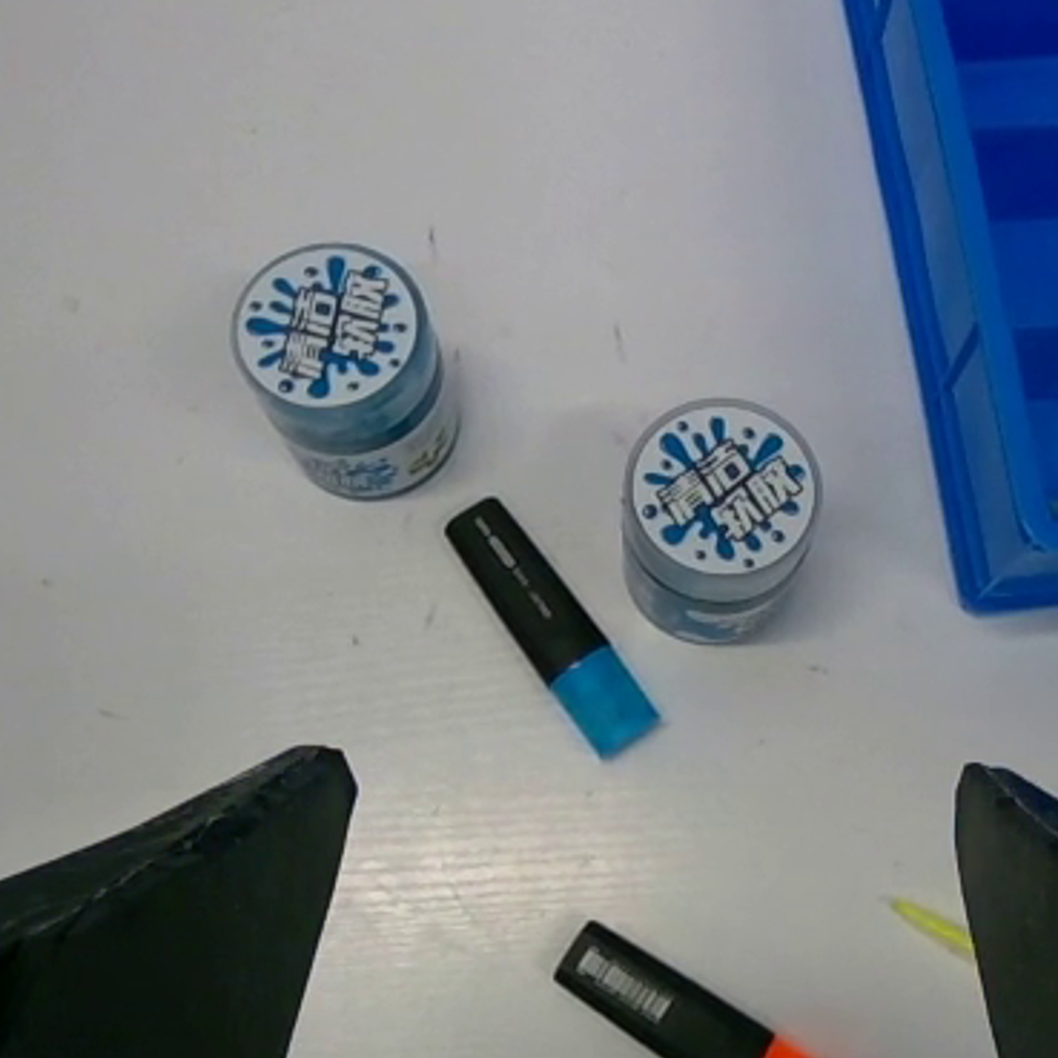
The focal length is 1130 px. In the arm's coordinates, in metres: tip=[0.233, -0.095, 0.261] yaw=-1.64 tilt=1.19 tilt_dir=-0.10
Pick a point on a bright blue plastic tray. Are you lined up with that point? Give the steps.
Bright blue plastic tray: at (913, 265)
Where the gripper would land, going straight down: (617, 918)
Gap right in the picture ≈ 0.107 m
Gap up in the picture ≈ 0.248 m
Picture right, in the arm's axes = (cos(yaw), sin(yaw)) = (cos(-1.64), sin(-1.64)) = (-0.069, -0.998)
Picture up, in the arm's axes = (-sin(yaw), cos(yaw)) = (0.998, -0.069)
Move = gap right × picture right + gap up × picture up = 0.107 × (-0.069, -0.998) + 0.248 × (0.998, -0.069) = (0.240, -0.124) m
Target = tip + move = (0.233, -0.095) + (0.240, -0.124) = (0.473, -0.219) m
Length of the move = √(0.240² + (-0.124)²) = 0.270 m
Lined up (within 0.02 m)? 0.270 ≥ 0.02, so no
